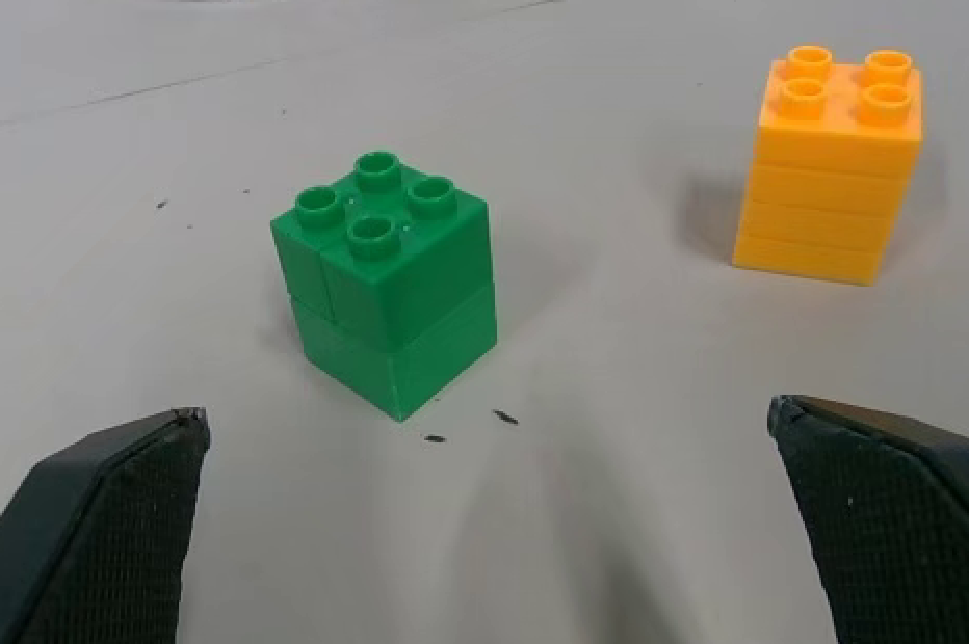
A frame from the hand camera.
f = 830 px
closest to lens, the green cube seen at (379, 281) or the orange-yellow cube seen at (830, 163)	The green cube.
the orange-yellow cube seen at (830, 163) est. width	3.0 centimetres.
